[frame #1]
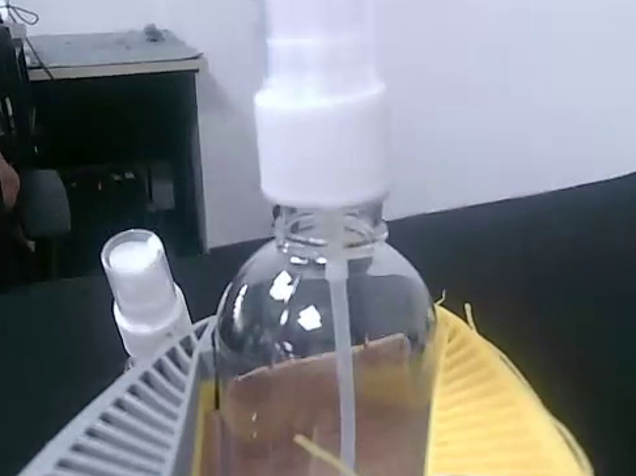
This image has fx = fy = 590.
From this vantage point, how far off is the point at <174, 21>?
That's 173.3 centimeters.

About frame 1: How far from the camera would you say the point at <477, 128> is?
Its depth is about 97.5 centimeters.

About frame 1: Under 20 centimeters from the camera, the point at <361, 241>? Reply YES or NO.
YES

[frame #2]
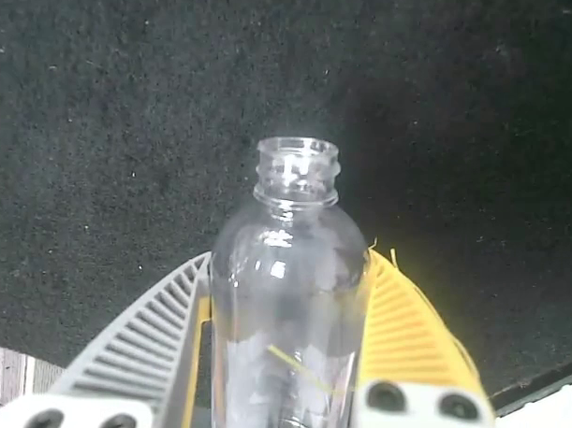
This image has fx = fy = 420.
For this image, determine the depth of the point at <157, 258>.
The camera is 17.1 centimeters from the point at <157, 258>.

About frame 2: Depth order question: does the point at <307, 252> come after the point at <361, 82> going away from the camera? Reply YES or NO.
NO

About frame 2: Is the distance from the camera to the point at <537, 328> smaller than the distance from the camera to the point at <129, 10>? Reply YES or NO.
NO

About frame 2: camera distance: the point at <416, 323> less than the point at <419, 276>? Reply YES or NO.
YES

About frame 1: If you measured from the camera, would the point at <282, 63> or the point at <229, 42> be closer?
The point at <282, 63> sits closer.

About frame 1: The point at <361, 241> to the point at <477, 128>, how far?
Around 92.3 centimeters.

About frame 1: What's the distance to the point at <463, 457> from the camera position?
About 9.1 centimeters from the camera.

